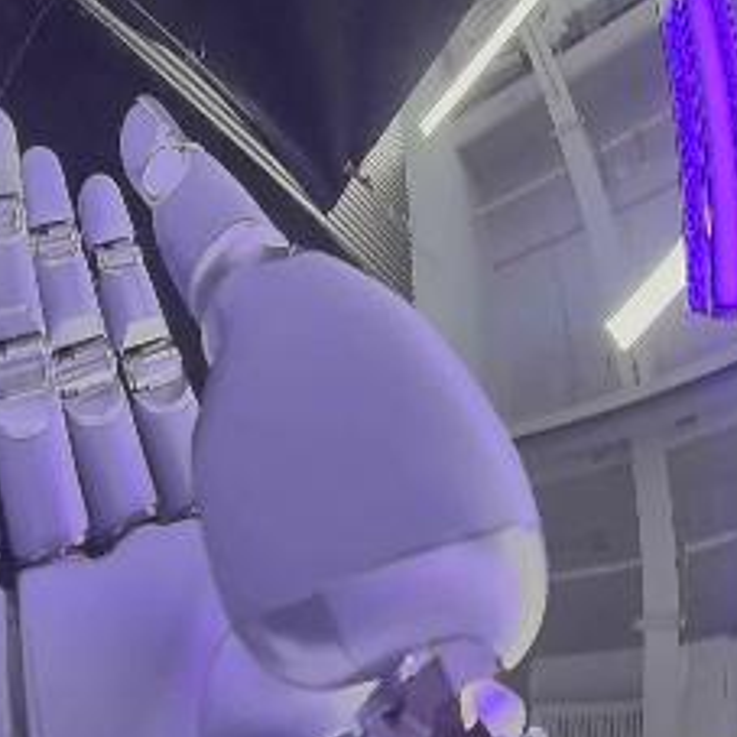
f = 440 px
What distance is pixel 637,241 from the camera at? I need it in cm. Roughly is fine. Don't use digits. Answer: Two hundred fifty-one centimetres.
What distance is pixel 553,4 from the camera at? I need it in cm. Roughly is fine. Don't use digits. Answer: Two hundred ninety-four centimetres.
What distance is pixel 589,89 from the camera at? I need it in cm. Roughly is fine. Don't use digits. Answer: Two hundred sixty-nine centimetres.
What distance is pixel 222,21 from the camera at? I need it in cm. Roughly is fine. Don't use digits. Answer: One hundred two centimetres.
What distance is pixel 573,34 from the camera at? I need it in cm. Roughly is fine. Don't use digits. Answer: Two hundred ninety-one centimetres.
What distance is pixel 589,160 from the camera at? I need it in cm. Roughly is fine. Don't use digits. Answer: Two hundred twenty-one centimetres.
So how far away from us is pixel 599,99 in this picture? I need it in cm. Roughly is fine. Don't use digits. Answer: Two hundred sixty-two centimetres.
